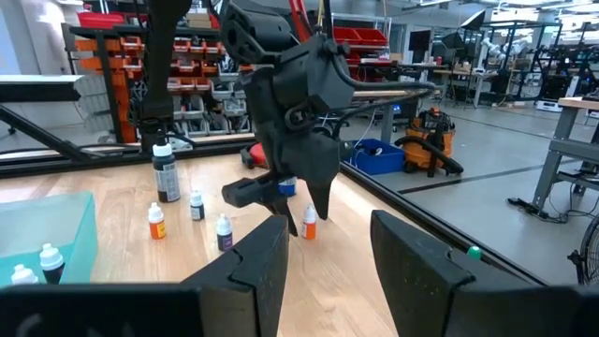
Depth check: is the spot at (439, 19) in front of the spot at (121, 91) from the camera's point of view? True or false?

false

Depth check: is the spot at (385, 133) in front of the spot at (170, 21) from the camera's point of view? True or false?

false

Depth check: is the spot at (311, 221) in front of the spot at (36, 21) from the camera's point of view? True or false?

true

